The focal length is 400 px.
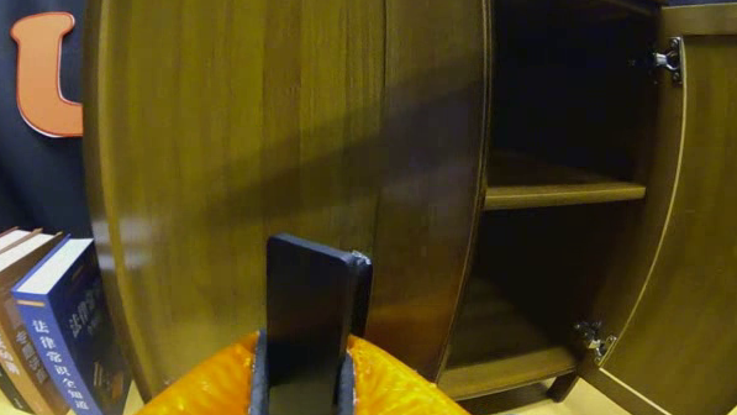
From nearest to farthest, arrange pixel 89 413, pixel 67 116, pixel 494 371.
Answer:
1. pixel 89 413
2. pixel 494 371
3. pixel 67 116

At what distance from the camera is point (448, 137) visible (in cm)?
12.6

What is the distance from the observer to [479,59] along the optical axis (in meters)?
0.112

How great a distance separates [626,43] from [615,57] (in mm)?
28

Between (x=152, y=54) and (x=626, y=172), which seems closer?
(x=152, y=54)

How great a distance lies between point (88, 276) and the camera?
364 millimetres

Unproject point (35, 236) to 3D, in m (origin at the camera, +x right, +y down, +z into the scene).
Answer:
(-0.398, 0.057, 0.354)

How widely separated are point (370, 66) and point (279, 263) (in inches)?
3.33

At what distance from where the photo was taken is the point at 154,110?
0.657 ft

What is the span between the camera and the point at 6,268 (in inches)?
10.43

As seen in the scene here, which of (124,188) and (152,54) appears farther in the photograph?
(124,188)

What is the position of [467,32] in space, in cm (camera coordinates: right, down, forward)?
(3.3, -6.1, 11.2)

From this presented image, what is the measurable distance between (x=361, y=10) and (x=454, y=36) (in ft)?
0.128

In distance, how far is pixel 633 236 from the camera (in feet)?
1.246

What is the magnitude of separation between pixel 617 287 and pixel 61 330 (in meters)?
0.598

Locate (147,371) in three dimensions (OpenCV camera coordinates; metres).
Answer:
(-0.200, 0.187, 0.306)

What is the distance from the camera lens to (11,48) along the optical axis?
45.2 centimetres

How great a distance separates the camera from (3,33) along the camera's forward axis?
43.3 centimetres

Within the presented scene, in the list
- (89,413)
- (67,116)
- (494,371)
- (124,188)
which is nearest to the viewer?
(124,188)

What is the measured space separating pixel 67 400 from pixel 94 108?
38.1 centimetres

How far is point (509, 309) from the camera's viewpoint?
615mm

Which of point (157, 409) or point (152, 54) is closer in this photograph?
point (157, 409)

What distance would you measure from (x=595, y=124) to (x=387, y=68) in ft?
1.384
